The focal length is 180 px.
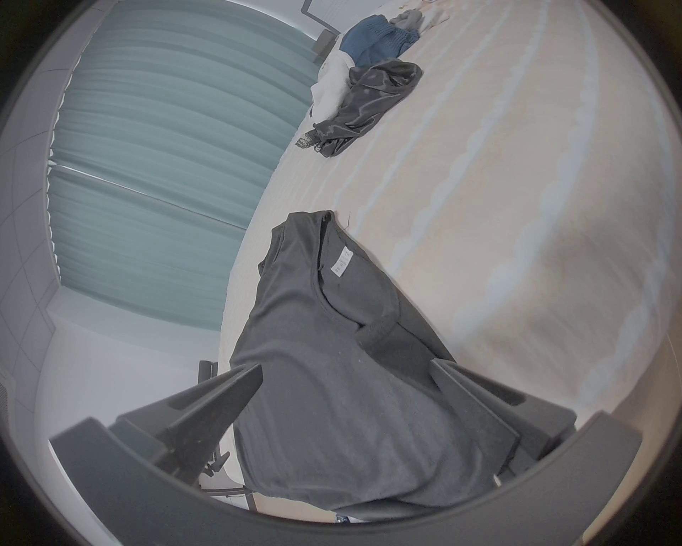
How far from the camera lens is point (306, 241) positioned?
285 millimetres

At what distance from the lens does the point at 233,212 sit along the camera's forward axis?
1470 mm

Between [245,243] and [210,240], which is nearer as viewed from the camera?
[245,243]

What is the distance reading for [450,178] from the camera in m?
0.12

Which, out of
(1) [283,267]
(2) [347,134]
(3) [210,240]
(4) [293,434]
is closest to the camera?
(4) [293,434]

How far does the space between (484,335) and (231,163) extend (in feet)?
5.74

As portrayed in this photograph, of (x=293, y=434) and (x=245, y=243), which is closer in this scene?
(x=293, y=434)

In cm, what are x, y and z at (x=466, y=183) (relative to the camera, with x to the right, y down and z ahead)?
(9.4, -6.6, 11.3)

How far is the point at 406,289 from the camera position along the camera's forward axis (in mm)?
137

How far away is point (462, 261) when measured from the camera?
0.349ft

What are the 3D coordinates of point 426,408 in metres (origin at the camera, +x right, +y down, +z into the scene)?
(0.054, 0.084, 0.093)

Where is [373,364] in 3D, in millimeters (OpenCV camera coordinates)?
(26, 72, 136)

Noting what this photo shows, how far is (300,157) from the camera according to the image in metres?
0.56

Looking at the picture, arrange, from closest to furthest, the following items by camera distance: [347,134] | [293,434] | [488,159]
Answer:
[488,159]
[293,434]
[347,134]

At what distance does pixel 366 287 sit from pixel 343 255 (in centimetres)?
6.0

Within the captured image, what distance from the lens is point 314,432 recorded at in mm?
158

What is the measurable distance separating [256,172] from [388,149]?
1.53m

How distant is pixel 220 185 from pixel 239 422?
5.358 feet

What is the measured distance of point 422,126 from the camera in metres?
0.16

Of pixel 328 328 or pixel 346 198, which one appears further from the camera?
pixel 346 198

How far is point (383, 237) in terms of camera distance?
0.17 m

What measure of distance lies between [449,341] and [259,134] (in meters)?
1.70
